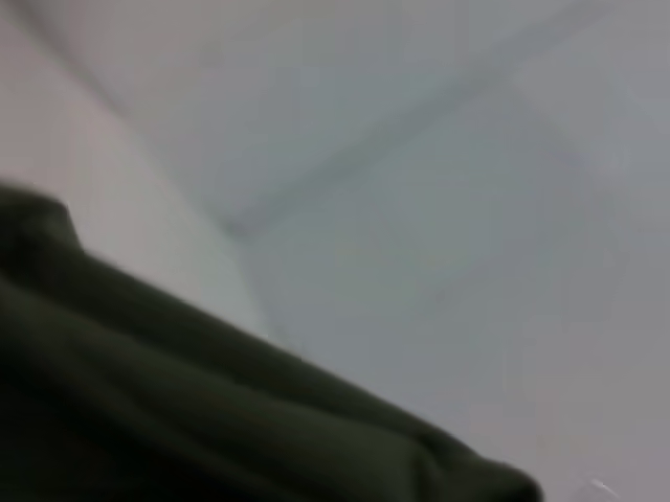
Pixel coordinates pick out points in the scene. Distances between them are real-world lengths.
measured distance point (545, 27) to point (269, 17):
42.2 centimetres
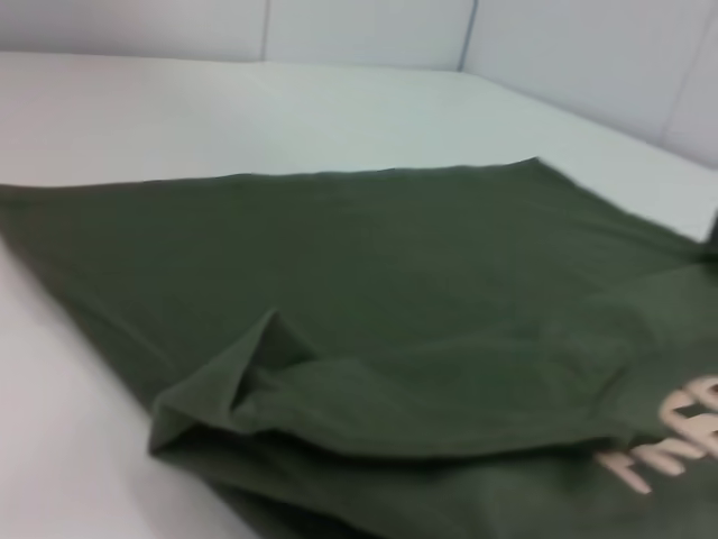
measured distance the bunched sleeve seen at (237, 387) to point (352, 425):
5.4 centimetres
